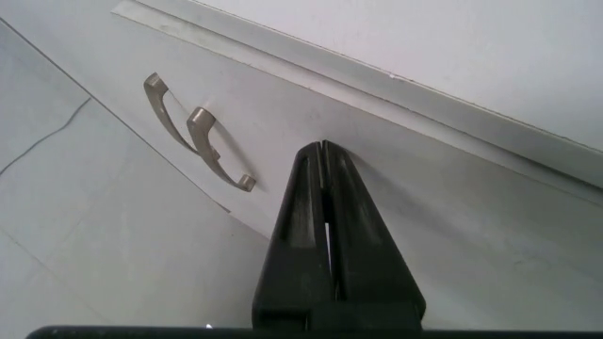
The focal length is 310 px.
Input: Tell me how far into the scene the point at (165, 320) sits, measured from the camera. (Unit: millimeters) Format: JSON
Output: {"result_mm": 697}
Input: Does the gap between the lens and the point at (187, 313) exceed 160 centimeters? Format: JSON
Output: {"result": false}
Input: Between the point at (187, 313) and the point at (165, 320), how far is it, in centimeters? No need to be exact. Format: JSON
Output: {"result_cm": 6}
